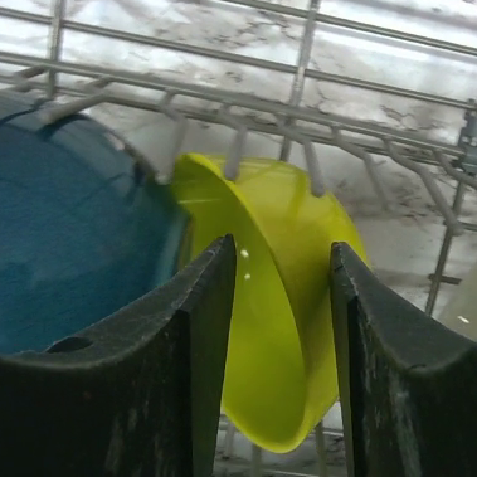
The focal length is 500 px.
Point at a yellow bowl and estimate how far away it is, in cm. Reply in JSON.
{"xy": [280, 387], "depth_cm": 19.7}
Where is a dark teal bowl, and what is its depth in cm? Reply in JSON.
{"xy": [34, 228], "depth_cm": 12.6}
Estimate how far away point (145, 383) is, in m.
0.061
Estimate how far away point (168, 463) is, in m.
0.073
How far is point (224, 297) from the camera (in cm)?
12.3
